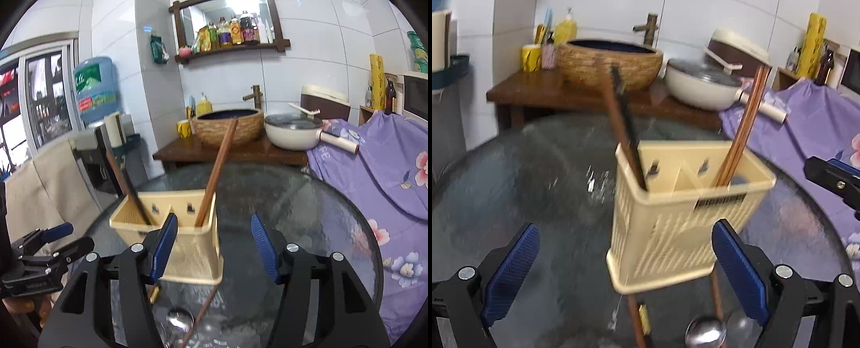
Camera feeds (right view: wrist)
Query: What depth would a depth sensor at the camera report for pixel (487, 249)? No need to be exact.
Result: 25 cm
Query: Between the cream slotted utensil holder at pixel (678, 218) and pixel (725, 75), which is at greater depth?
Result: pixel (725, 75)
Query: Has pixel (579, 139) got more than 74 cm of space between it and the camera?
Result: no
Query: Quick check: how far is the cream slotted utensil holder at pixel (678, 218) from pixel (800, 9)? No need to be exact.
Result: 145 cm
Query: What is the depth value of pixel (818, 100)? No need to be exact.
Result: 82 cm
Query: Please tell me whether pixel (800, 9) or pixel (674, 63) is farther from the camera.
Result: pixel (800, 9)
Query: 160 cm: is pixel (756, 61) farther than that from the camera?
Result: no
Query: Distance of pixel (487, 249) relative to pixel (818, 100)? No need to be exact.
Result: 118 cm
